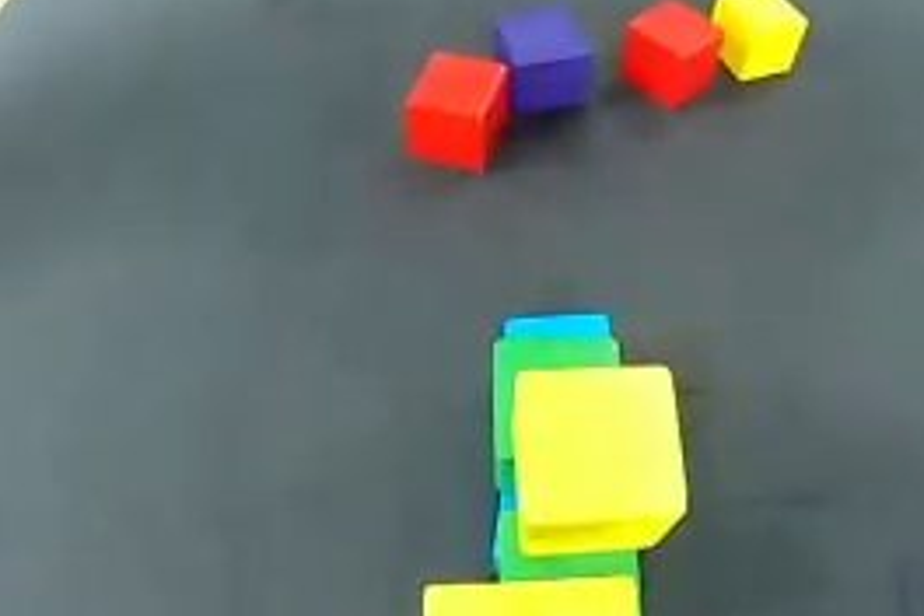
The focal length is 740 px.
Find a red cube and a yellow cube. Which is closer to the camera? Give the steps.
Red cube: pixel (670, 50), depth: about 26.4 cm
Yellow cube: pixel (593, 428), depth: about 13.6 cm
Depths: 13.6 < 26.4
Closer to the camera: yellow cube
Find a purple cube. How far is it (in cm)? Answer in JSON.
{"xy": [547, 50], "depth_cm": 25.7}
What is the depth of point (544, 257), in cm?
25.5
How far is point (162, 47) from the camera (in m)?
0.290
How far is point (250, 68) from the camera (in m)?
0.285
